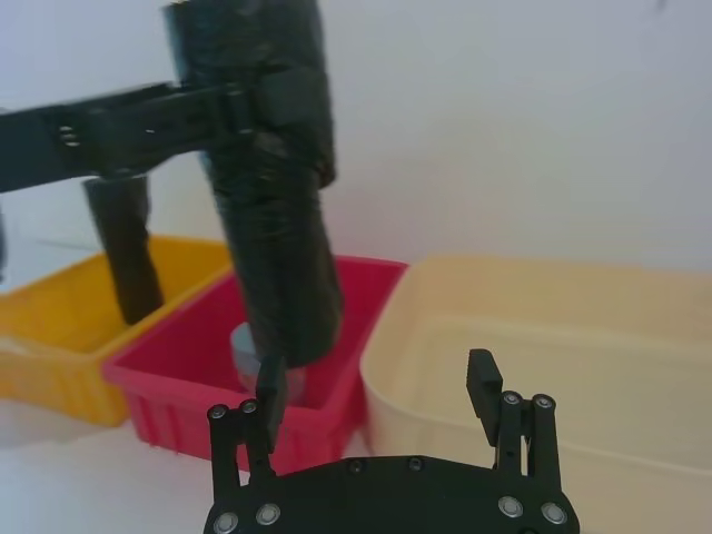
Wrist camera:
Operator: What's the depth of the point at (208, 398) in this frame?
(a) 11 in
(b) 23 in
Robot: a
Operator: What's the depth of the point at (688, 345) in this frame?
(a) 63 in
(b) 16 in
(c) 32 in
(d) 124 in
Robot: b
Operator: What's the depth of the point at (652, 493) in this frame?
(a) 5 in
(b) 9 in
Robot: b
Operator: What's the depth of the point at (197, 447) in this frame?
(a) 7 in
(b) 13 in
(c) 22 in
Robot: b
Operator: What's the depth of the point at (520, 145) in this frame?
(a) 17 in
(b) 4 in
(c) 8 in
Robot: a
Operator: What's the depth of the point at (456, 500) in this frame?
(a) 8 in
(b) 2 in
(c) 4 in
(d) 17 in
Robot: c
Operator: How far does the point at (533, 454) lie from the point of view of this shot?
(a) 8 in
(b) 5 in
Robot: b
